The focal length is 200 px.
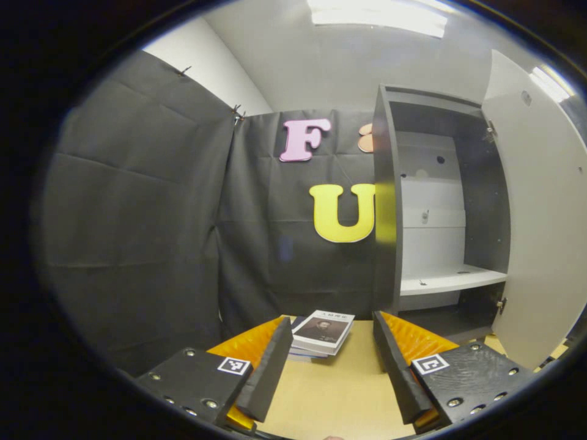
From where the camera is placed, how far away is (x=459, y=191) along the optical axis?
0.582 m

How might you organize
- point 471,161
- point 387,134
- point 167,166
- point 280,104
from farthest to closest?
point 280,104 → point 167,166 → point 471,161 → point 387,134

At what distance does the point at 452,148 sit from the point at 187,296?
1.441 metres

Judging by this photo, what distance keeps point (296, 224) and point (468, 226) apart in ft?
2.628

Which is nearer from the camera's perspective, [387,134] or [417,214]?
[387,134]

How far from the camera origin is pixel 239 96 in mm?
1640

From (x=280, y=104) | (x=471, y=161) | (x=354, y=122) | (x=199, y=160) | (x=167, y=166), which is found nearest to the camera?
(x=471, y=161)

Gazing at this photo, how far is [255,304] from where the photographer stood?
0.990 metres

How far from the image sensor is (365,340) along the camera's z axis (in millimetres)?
605

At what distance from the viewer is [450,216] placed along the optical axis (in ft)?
1.922

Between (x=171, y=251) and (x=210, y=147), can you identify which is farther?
(x=210, y=147)

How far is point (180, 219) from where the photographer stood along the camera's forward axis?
31.34 inches

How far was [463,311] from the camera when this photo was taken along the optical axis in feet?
1.423

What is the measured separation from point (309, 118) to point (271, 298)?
125.6 cm

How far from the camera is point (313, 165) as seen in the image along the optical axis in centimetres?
102.9

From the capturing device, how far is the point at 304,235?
3.201 ft

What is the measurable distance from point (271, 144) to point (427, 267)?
42.92 inches

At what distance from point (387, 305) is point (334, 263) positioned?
0.510 m

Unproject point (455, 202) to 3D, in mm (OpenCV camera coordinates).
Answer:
(645, -85, 584)

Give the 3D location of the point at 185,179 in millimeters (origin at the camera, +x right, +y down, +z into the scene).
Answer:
(-532, -218, 827)

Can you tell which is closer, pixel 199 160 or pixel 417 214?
pixel 417 214

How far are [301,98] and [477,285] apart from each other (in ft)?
9.485

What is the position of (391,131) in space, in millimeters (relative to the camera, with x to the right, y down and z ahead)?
(233, -256, 399)
